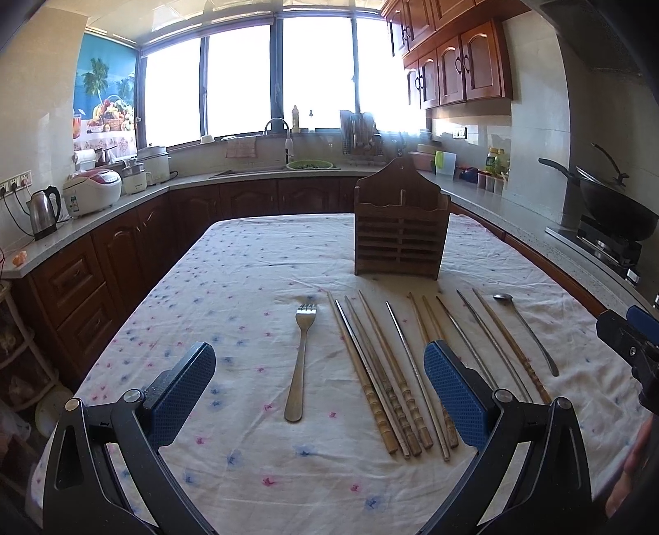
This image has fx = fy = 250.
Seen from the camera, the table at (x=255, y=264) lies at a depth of 45.0 centimeters.
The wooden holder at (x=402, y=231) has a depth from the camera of 36.3 centimeters.
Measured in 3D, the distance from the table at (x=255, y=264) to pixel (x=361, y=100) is 199.9 centimeters.
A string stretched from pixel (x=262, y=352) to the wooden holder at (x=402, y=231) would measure 25.8 centimeters.
